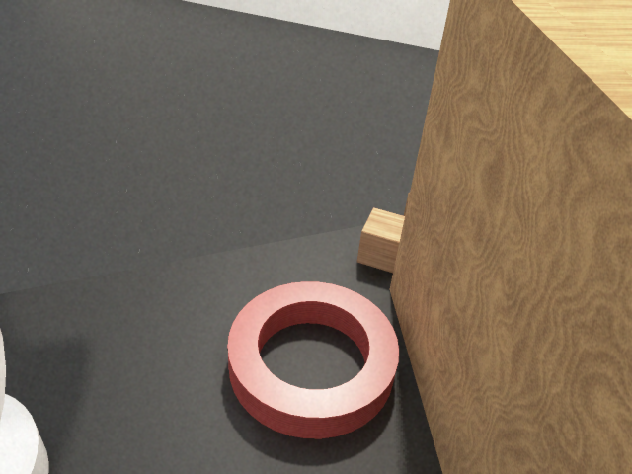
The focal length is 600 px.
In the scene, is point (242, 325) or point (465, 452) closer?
point (465, 452)

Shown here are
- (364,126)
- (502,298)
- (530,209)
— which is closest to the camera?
(530,209)

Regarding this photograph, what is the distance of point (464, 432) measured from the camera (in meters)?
0.328

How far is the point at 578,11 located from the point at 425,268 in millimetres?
182

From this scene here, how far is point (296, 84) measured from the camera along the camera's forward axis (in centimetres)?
243.3

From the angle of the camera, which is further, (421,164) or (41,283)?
(41,283)

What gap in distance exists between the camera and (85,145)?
1998mm

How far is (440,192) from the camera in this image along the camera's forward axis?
1.168 ft

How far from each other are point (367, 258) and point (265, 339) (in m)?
0.118

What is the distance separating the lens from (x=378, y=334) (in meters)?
0.415

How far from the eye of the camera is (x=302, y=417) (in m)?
0.363

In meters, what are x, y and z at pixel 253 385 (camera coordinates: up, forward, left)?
(-0.093, 0.377, 0.039)

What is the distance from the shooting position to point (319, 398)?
373mm

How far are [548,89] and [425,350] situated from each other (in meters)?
0.210

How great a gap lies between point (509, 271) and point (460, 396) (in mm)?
97

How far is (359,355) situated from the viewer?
430mm

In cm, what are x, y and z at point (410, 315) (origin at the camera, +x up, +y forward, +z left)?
(-5.6, 42.6, -6.7)
